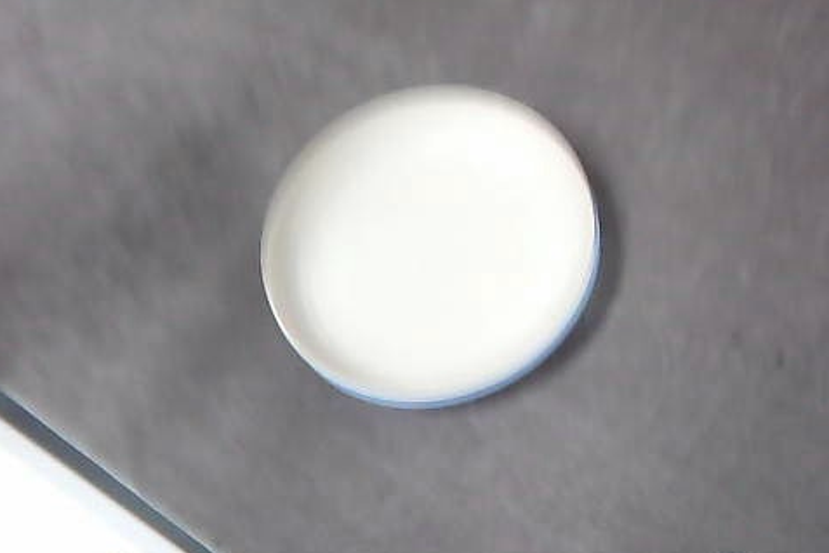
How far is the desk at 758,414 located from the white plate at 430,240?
0.219 metres
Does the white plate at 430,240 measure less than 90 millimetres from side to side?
no
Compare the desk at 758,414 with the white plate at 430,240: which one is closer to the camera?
the desk
